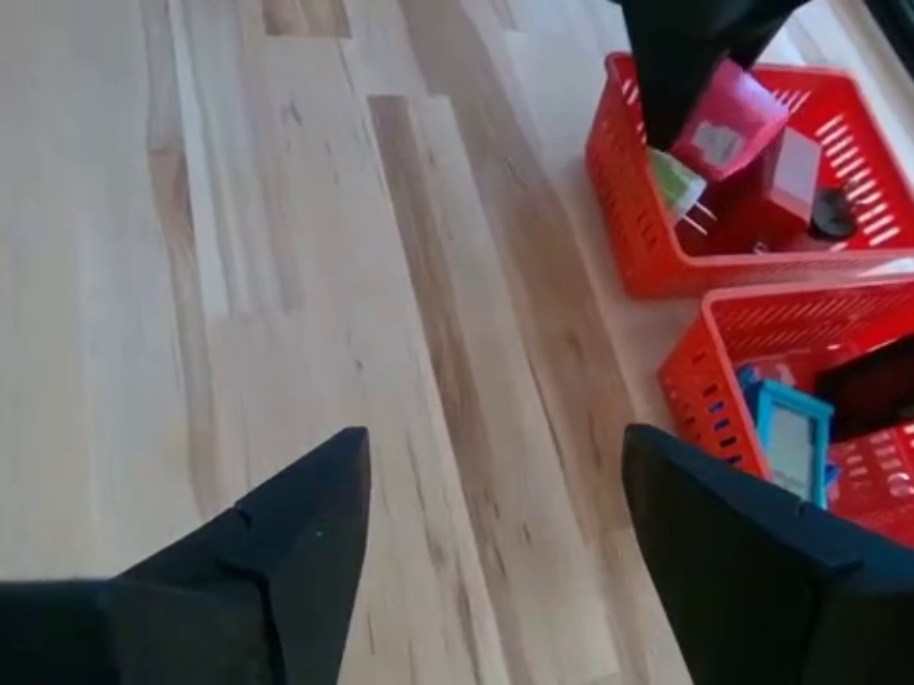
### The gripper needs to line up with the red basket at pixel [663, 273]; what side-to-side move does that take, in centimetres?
8.1 cm right

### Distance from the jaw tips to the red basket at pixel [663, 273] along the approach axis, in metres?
0.163 m

